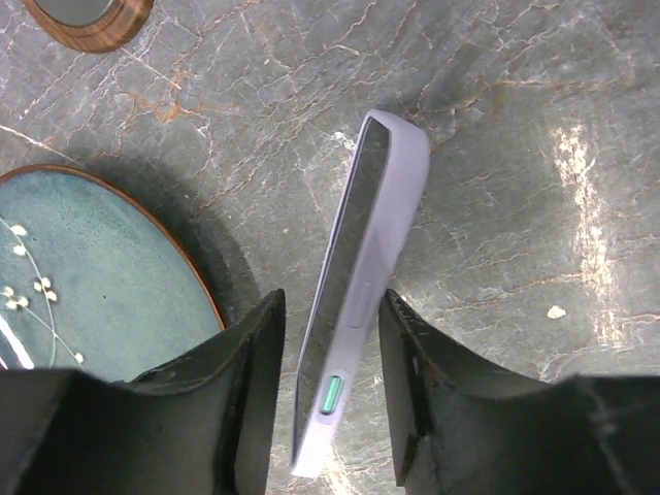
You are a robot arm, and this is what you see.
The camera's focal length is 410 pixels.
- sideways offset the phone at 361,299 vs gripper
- 1.1 cm to the right
